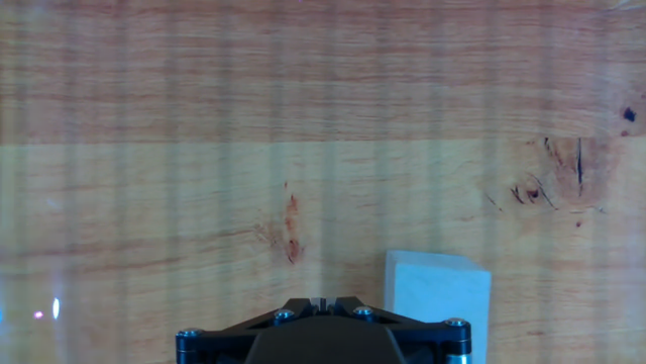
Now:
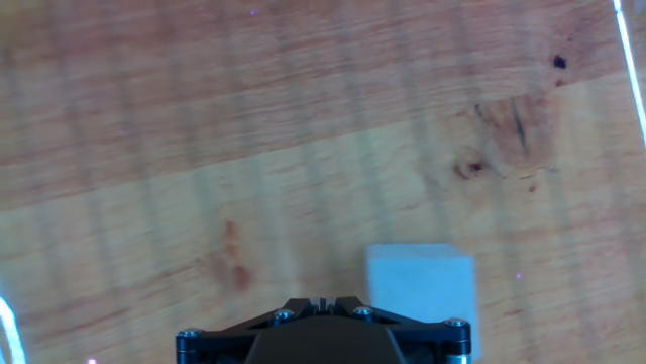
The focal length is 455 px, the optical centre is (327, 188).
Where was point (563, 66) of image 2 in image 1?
[632, 119]
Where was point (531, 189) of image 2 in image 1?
[578, 224]
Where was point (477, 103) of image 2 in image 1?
[547, 136]
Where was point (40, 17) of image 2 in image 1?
out of view
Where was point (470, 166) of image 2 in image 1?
[528, 192]
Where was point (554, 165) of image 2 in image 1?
[603, 206]
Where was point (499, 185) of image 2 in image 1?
[550, 215]
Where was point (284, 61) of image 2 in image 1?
[377, 59]
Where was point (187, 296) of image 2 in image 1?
[241, 258]
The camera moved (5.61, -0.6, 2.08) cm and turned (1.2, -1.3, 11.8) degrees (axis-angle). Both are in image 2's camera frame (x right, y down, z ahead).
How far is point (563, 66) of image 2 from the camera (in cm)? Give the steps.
Match in image 1: (632, 119)
Lens distortion: small
Corrected for the turn = (632, 119) rotated by (-1.2, 1.3, -11.8) degrees = (626, 65)
Parallax in x = 626 − 563 = 63 px
Pixels from centre = 626 − 327 = 299 px
Depth = (focal length × move right − pixels from centre × move ahead) ÷ parallax = (455 × 5.61 − 299 × 2.08) ÷ 63 = (2552.55 − 621.92) ÷ 63 = 1930.63 ÷ 63 = 30.6 cm
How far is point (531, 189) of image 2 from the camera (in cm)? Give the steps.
Match in image 1: (578, 224)
Lens distortion: small
Corrected for the turn = (578, 224) rotated by (-1.2, 1.3, -11.8) degrees = (595, 180)
Parallax in x = 595 − 531 = 64 px
Pixels from centre = 595 − 327 = 268 px
Depth = (focal length × move right − pixels from centre × move ahead) ÷ parallax = (455 × 5.61 − 268 × 2.08) ÷ 64 = (2552.55 − 557.44) ÷ 64 = 1995.11 ÷ 64 = 31.2 cm
